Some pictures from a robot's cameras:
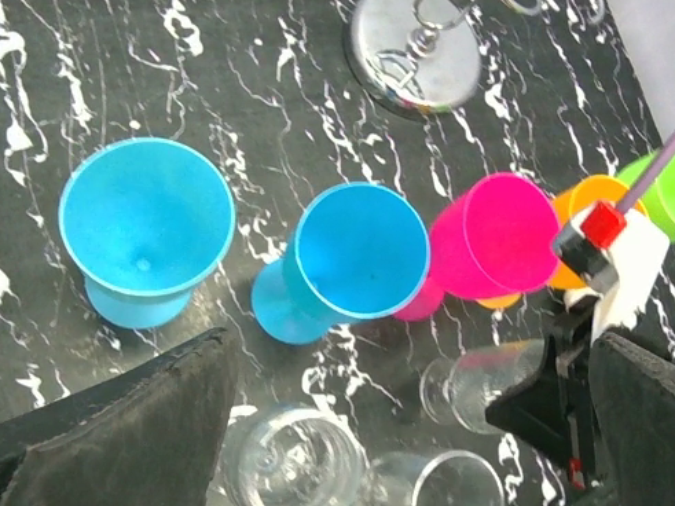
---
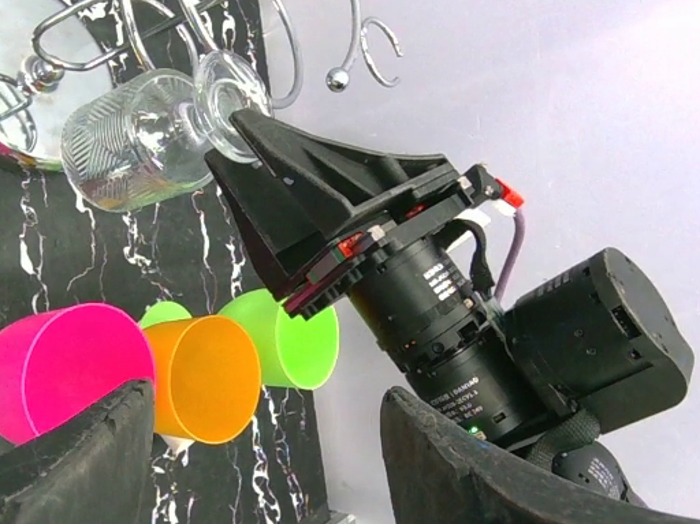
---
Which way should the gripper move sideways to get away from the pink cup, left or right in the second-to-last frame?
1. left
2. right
1

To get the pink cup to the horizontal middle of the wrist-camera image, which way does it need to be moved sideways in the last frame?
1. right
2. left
1

